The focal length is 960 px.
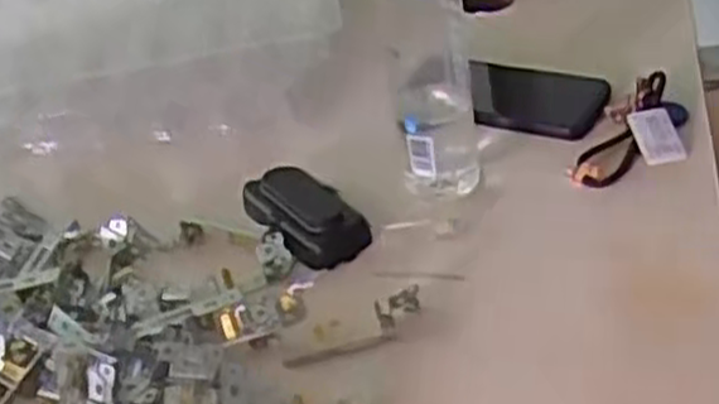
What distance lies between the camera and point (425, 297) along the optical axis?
1.987 feet

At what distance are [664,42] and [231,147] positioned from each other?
53.6 cm

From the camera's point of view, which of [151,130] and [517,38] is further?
[517,38]

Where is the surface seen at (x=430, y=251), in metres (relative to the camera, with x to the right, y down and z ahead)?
(0.047, 0.033, 0.631)

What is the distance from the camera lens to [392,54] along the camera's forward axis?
608mm

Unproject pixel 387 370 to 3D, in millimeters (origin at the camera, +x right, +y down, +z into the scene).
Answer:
(16, 96, 548)

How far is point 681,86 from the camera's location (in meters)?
0.750

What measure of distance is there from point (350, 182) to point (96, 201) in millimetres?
248

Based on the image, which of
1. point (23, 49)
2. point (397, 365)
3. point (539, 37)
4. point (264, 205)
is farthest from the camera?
point (539, 37)

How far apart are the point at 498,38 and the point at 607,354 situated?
0.531 metres

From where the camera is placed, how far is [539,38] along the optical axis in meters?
1.036

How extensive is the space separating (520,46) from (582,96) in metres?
0.276

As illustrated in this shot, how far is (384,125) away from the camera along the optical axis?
0.673 m

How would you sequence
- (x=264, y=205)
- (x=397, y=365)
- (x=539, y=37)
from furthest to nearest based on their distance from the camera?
(x=539, y=37), (x=264, y=205), (x=397, y=365)

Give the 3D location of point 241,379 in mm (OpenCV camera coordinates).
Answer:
(-64, 96, 530)

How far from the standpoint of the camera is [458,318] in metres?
0.593

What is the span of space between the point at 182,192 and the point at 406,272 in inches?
11.02

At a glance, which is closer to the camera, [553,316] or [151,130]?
[553,316]

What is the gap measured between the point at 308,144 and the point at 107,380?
268 millimetres

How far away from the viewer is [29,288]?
2.091ft

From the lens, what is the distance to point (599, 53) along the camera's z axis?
1069 mm

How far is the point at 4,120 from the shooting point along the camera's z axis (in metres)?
0.820

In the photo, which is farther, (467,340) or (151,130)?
(151,130)
